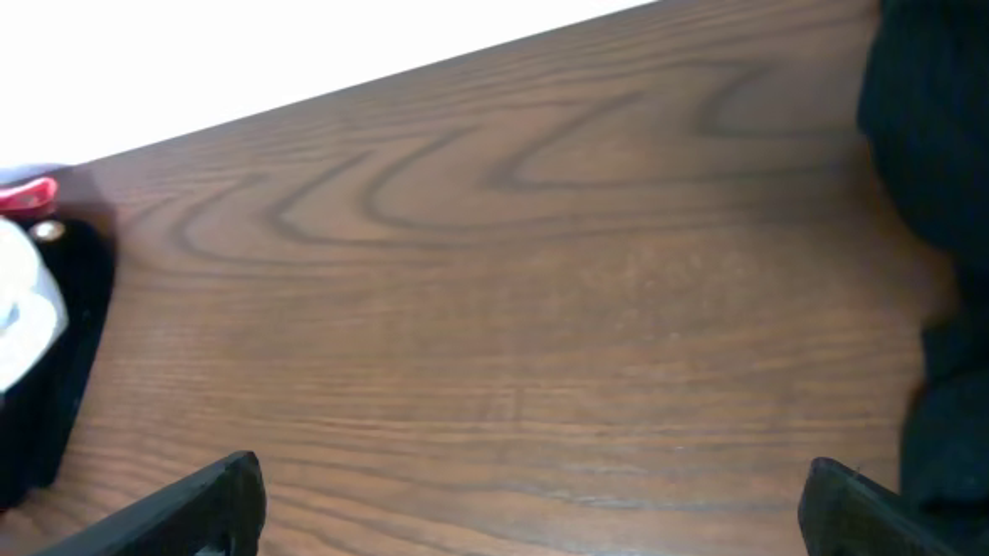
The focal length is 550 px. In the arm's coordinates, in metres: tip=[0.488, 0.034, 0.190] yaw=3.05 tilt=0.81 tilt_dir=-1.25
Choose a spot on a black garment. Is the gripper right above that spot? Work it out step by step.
Black garment: at (968, 86)
Where the gripper would land: (688, 477)
Offset right in the picture ≈ 0.135 m
Offset up in the picture ≈ 0.161 m
Picture right, in the arm's axes = (cos(yaw), sin(yaw)) = (cos(3.05), sin(3.05)) = (-0.996, 0.091)
Picture up, in the arm's axes = (-sin(yaw), cos(yaw)) = (-0.091, -0.996)
Move = offset right × picture right + offset up × picture up = 0.135 × (-0.996, 0.091) + 0.161 × (-0.091, -0.996) = (-0.149, -0.148) m
Target = tip + move = (0.488, 0.034) + (-0.149, -0.148) = (0.339, -0.114) m
Length of the move = √((-0.149)² + (-0.148)²) = 0.210 m
Lined up (within 0.02 m)? 0.210 ≥ 0.02, so no
